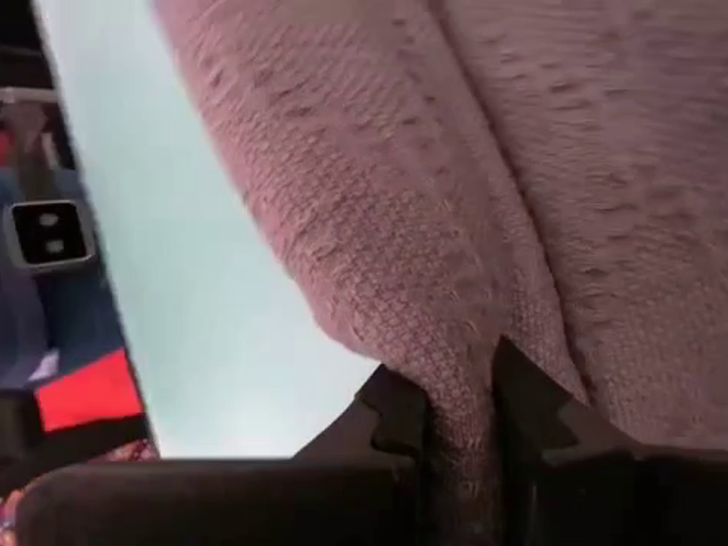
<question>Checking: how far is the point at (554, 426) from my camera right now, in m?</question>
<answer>Somewhere near 0.064 m.</answer>
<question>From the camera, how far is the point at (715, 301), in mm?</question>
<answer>It's roughly 107 mm from the lens.</answer>
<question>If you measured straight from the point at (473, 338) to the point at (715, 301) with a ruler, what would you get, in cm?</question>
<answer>6.3 cm</answer>
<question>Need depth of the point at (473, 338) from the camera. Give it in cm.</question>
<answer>About 9.0 cm from the camera.</answer>
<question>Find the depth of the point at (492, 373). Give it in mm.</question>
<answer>I'd say 84 mm.</answer>
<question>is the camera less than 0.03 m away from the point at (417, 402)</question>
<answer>No</answer>
